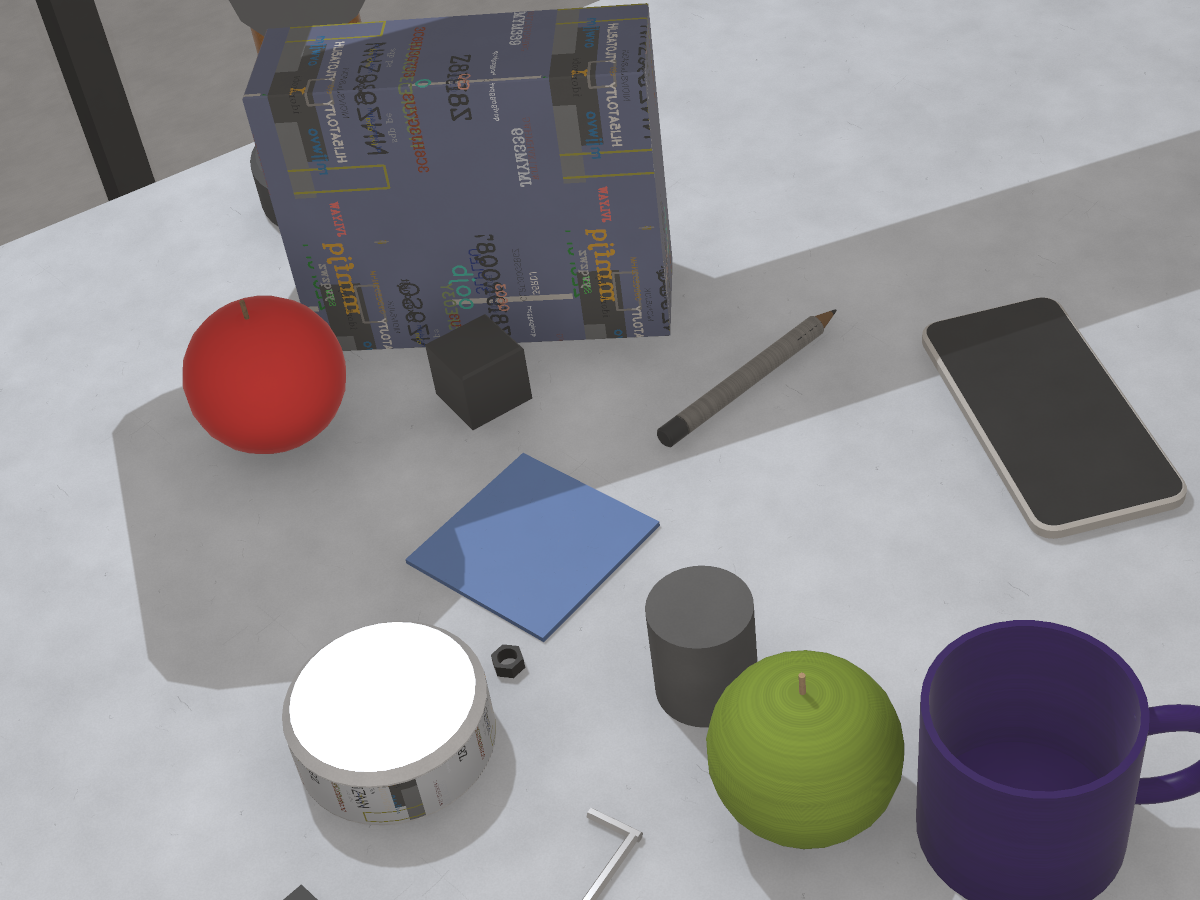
Taking depth into account, the tile at (533, 545) and the marker at (742, 379) are 14.1 cm apart.
Looking through the camera, the tile at (533, 545) is about 81.2 cm away.
Comparing how far the point at (1176, 743) and the box at (469, 174) are from the camera, the farther is the box at (469, 174).
The marker at (742, 379) is at a depth of 86.9 cm.
Straight-line distance, the cube at (479, 371) to the box at (469, 174): 9.5 cm.
